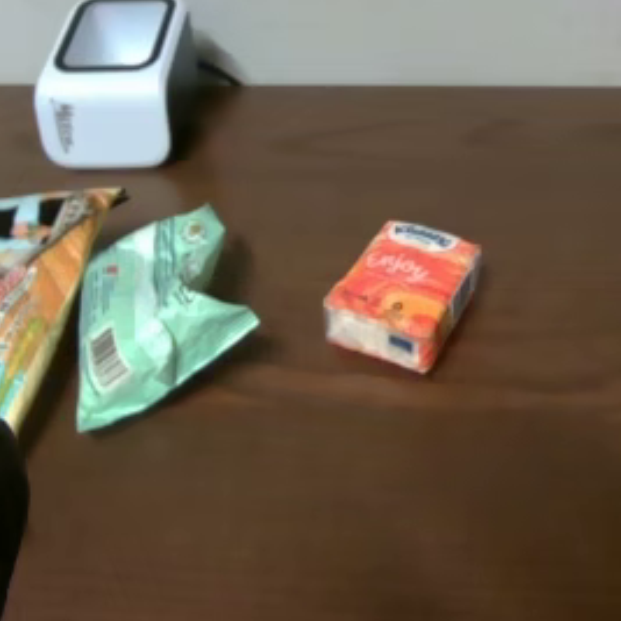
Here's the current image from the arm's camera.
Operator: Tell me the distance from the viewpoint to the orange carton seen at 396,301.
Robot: 13.0 inches
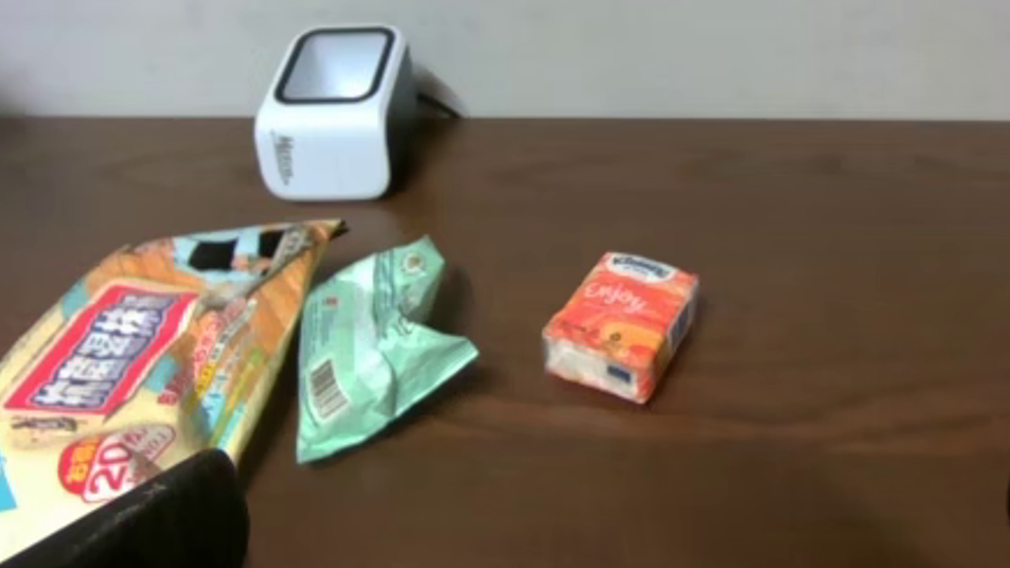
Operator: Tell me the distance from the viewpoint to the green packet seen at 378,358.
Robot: 12.2 inches
